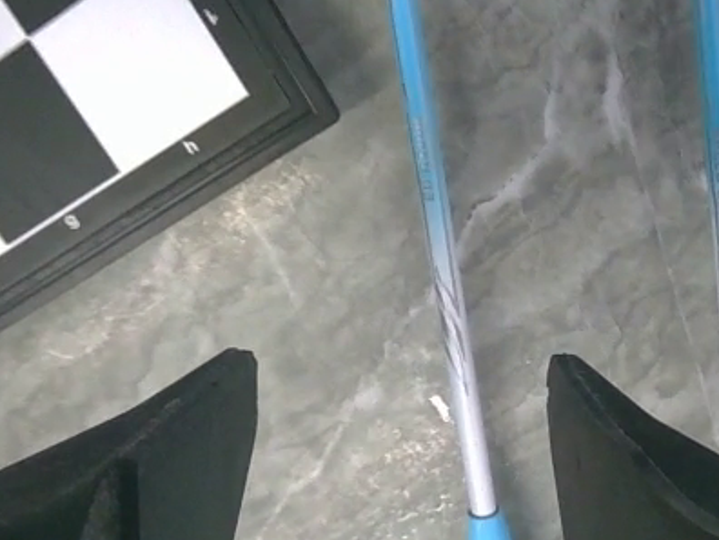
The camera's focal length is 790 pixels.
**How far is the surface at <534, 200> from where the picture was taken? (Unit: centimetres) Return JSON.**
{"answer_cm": 19.6}

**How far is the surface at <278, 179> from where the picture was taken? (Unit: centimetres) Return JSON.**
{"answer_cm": 20.5}

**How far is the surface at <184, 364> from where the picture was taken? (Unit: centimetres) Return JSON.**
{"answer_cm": 22.4}

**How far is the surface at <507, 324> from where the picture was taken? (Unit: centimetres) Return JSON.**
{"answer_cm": 20.7}

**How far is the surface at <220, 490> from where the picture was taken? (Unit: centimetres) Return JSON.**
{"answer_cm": 12.5}

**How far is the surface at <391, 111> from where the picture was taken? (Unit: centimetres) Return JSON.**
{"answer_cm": 19.6}

